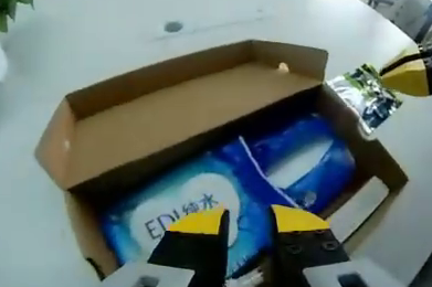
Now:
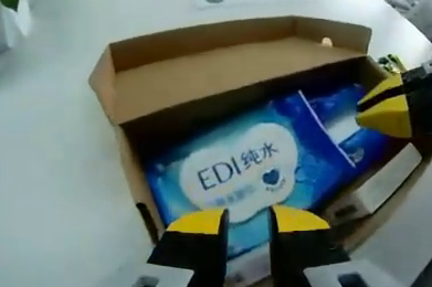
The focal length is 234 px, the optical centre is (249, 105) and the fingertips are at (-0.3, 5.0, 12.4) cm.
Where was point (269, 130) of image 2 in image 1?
[208, 181]
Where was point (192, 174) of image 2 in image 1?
[141, 225]
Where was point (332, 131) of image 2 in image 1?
[276, 177]
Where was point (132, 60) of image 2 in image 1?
[89, 107]
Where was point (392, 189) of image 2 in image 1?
[356, 224]
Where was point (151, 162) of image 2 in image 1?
[105, 213]
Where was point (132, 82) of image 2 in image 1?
[87, 134]
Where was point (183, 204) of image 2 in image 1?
[136, 250]
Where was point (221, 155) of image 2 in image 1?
[164, 207]
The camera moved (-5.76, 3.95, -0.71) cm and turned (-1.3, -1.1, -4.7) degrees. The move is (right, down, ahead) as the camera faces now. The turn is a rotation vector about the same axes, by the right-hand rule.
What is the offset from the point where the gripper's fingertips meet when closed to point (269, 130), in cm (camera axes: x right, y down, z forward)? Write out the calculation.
Match in image 1: (208, 181)
Lens distortion: small
Corrected for the turn = (208, 181) rotated by (1.3, 1.1, 4.7) degrees = (207, 172)
Parallax in x = 207 - 269 = -62 px
Pixels from centre = 207 - 249 = -42 px
Depth = (focal length × move right - pixels from centre × move ahead) / parallax = (234 × (-5.76) - (-42) × (-0.71)) / (-62) = (-1347.84 - 29.82) / (-62) = -1377.66 / (-62) = 22.2 cm
Right of the camera = (x - centre x) × depth / focal length = (269 - 249) × 22.2 / 234 = 1.9 cm
Down from the camera = (y - centre y) × depth / focal length = (130 - 105) × 22.2 / 234 = 2.4 cm
Offset = (right, down, depth) - fingertips = (1.9, 2.4, 22.2) - (-0.3, 5.0, 12.4) = (2.2, -2.6, 9.8) cm
Between the fingers? no
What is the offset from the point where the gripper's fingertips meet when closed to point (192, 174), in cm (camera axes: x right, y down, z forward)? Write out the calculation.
Match in image 1: (141, 225)
Lens distortion: too large to triangulate
Depth ≈ 19.4 cm
Right of the camera ≈ -5.0 cm
Down from the camera ≈ 6.1 cm
Offset = (right, down, depth) - fingertips = (-5.0, 6.1, 19.4) - (-0.3, 5.0, 12.4) = (-4.7, 1.1, 7.0) cm
Between the fingers? no
